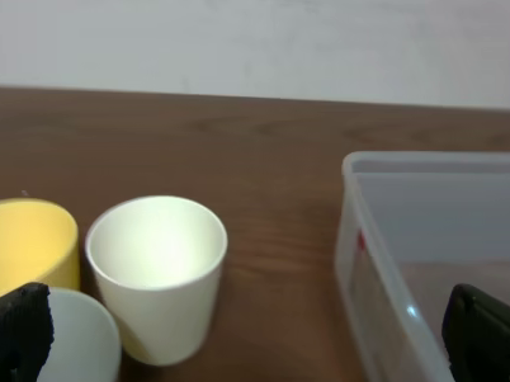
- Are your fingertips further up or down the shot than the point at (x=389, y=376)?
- In the shot, the fingertips appear further up.
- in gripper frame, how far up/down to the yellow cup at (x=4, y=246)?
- The gripper should go 9.0 centimeters down.
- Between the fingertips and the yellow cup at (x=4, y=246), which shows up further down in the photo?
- The fingertips are further down in the photo.
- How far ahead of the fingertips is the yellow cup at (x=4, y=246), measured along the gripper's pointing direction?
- Around 13.6 centimeters to go.
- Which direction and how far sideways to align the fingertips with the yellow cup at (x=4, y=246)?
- 14.9 centimeters left or so.
